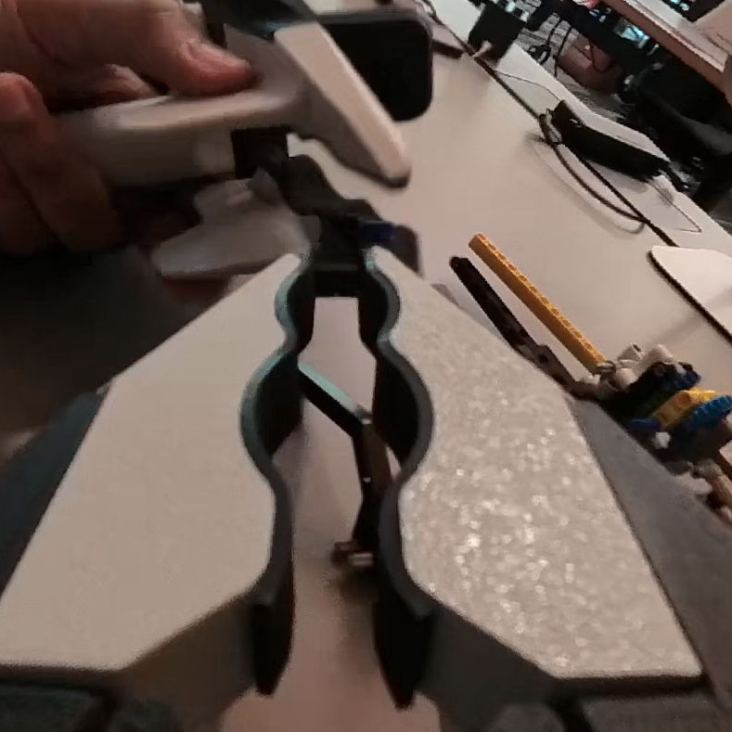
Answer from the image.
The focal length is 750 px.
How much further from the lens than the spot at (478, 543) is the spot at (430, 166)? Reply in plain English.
Along the optical axis, the spot at (430, 166) is offset behind the spot at (478, 543) by 0.424 meters.

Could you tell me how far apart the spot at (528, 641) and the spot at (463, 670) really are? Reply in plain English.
Straight-line distance, the spot at (528, 641) to the spot at (463, 670): 0.008 meters.

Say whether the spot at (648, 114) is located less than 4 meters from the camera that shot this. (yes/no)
yes

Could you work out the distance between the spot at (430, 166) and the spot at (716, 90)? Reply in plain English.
The spot at (430, 166) and the spot at (716, 90) are 1.702 meters apart.

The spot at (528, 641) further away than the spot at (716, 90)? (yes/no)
no

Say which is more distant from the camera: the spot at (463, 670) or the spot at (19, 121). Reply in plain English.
Seen from the camera, of the spot at (463, 670) and the spot at (19, 121) the further one is the spot at (19, 121).

